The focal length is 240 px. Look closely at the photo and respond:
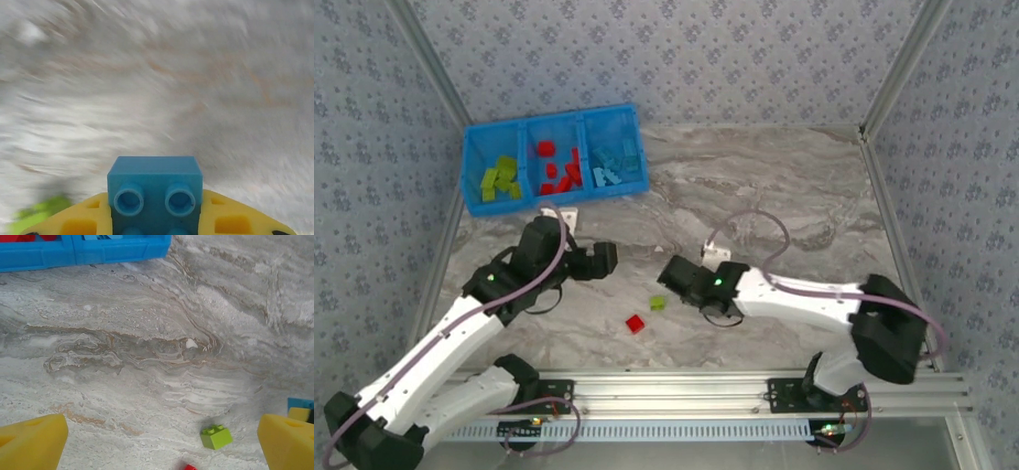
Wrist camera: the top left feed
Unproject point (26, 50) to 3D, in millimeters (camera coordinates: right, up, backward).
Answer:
(-110, 57, -194)

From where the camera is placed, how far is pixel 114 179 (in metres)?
0.077

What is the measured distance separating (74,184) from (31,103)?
7.5 centimetres

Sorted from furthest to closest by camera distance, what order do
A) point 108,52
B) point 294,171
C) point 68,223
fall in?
point 108,52 > point 294,171 > point 68,223

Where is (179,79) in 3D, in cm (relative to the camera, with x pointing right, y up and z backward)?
(1.6, 2.8, -17.3)

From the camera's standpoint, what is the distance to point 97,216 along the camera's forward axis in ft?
0.235

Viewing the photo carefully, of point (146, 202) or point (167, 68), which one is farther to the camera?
point (167, 68)

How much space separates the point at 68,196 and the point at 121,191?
12.7 cm

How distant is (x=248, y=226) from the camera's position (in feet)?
0.217

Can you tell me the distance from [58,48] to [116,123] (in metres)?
0.079

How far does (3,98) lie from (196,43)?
0.164m

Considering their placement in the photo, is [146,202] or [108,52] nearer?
[146,202]

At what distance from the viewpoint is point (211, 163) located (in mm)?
166

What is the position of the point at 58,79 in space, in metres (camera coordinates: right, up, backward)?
(-0.080, 0.031, -0.188)

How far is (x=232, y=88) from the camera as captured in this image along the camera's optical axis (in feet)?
0.548

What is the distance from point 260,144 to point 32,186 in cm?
17.6

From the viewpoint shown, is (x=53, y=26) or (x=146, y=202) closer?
(x=146, y=202)

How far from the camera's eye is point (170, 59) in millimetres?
175

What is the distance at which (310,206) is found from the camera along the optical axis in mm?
155

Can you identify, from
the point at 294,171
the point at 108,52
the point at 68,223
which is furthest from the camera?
the point at 108,52

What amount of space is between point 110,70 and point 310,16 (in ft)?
0.479

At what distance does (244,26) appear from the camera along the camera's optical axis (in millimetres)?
169

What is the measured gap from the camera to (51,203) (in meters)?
0.162
